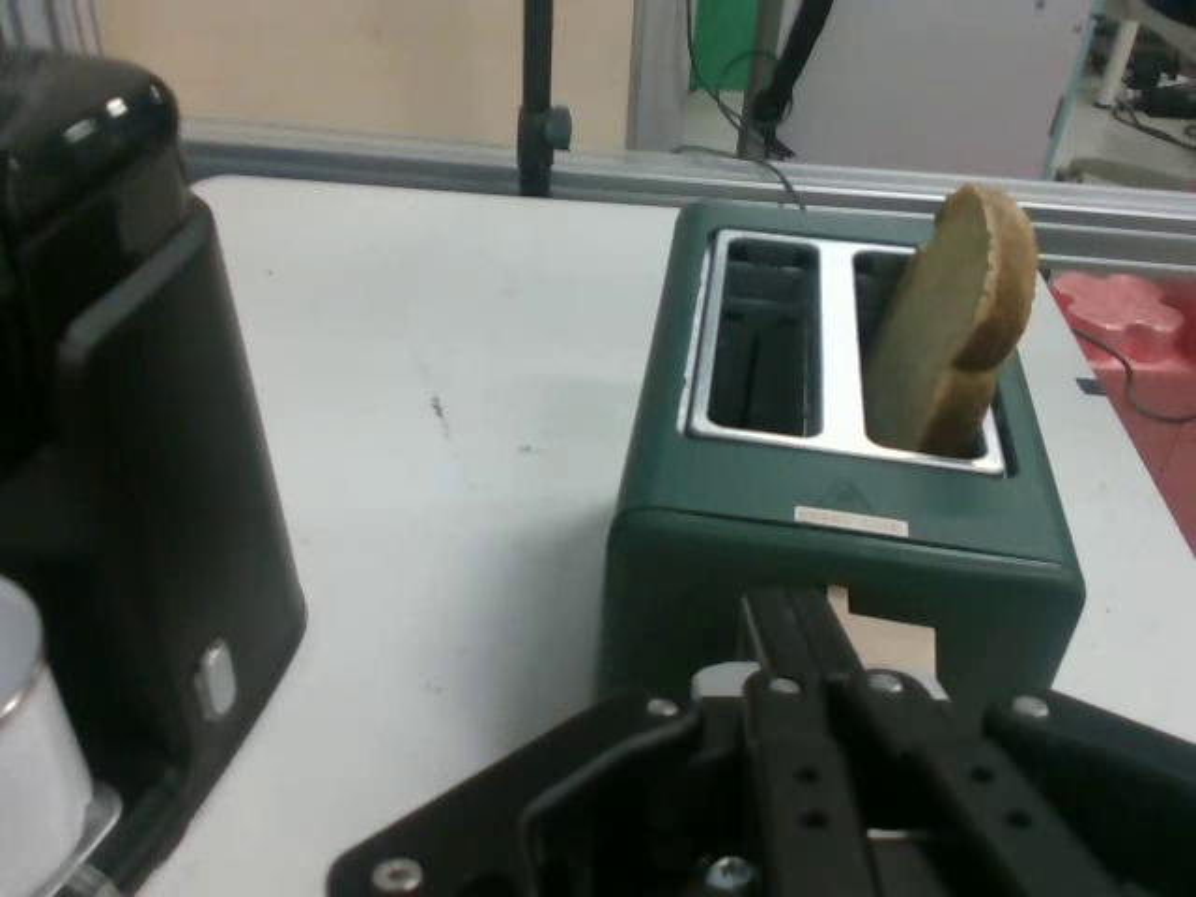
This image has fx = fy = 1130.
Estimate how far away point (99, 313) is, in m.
0.316
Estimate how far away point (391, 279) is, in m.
0.741
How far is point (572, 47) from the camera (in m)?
1.032
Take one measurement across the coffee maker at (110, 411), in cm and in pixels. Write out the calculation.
True span ≈ 25.3 cm
Opposite edges: (26, 51), (202, 800)
Apparent span = √((202 − 26)² + (800 − 51)²) = 769 px
